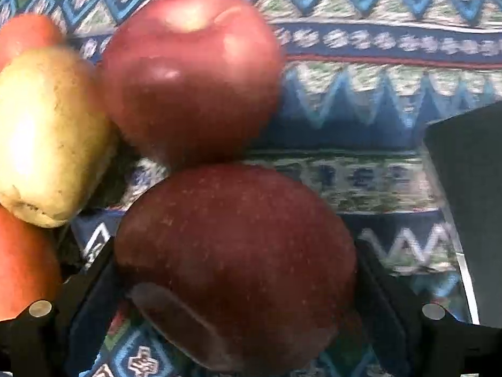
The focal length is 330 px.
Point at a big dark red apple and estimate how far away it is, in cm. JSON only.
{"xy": [192, 69], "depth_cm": 10.1}
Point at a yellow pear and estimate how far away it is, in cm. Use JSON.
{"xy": [46, 139], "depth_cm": 10.0}
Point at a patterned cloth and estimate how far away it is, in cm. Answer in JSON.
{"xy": [409, 13], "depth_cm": 16.3}
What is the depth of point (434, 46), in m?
0.16
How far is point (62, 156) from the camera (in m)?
0.10
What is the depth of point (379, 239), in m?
0.14
